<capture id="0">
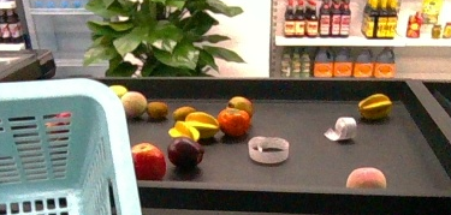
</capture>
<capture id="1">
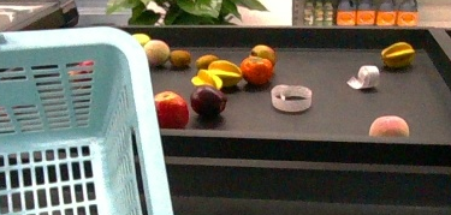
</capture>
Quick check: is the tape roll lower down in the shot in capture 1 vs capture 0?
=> no
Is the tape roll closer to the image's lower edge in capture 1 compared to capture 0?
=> no
